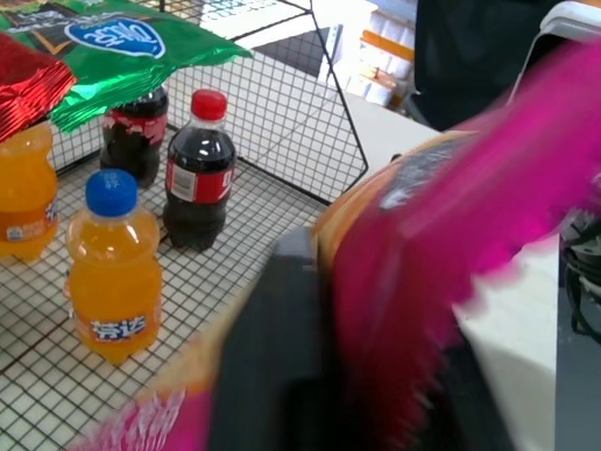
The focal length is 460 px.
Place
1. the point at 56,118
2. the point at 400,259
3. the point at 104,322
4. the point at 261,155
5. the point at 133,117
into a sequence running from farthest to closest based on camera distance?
the point at 261,155 > the point at 133,117 > the point at 104,322 > the point at 56,118 > the point at 400,259

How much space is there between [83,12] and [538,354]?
18.73 inches

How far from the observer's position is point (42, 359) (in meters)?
0.328

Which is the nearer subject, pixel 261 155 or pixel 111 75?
pixel 111 75

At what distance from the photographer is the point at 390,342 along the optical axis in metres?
0.068

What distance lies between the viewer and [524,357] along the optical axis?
1.482ft

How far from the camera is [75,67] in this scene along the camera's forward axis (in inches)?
7.78

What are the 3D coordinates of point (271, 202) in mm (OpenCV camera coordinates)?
(-33, -27, 518)

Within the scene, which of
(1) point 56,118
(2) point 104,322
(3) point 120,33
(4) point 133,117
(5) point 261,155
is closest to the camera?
(1) point 56,118

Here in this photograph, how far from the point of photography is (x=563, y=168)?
58mm

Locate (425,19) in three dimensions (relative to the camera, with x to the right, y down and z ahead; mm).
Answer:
(341, -563, 1235)

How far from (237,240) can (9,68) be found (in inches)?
12.23

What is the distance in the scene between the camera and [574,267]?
33.9cm

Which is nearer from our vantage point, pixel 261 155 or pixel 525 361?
pixel 525 361

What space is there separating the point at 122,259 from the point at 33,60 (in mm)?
134

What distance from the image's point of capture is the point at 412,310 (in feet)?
0.212

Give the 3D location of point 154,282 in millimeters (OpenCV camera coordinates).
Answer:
(-98, 38, 306)

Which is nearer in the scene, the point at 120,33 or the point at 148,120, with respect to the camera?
the point at 120,33

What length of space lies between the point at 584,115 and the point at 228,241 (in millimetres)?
415

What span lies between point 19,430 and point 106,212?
16.1 cm

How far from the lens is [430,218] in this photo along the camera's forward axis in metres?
0.067

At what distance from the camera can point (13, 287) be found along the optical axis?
1.180ft

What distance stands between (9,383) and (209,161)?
214mm
